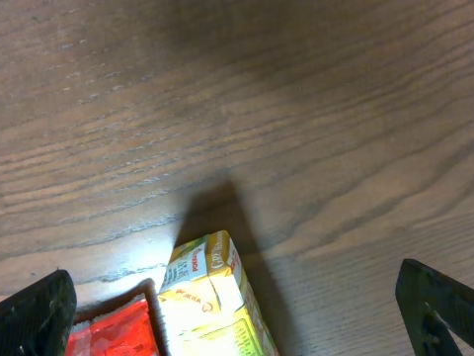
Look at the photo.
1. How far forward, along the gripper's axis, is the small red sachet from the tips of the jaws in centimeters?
Approximately 6.1cm.
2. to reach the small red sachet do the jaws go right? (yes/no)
No.
